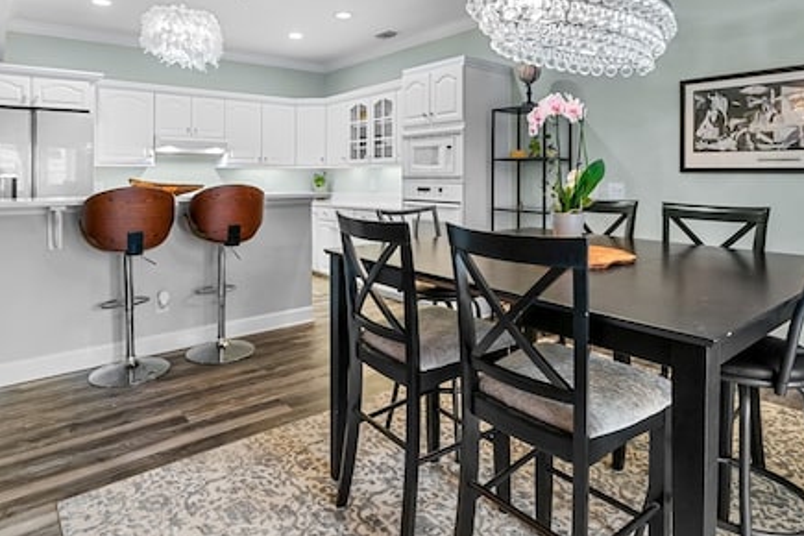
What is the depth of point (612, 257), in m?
2.113
